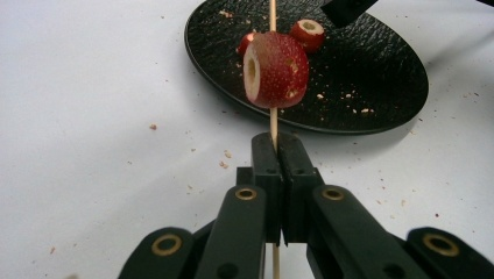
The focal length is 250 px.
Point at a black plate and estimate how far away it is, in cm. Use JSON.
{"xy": [366, 95], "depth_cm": 20.0}
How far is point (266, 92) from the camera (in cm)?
9.0
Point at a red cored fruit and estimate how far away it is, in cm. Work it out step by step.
Pixel: (275, 57)
Endpoints: (276, 33), (276, 106)
Size in the image = 106 − 33 = 73 px
Physical size ≈ 2.5 cm
Depth = focal length × physical size / size in the image = 250 × 2.5 / 73 = 8.6 cm
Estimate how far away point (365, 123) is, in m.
0.169
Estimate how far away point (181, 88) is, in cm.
19.4
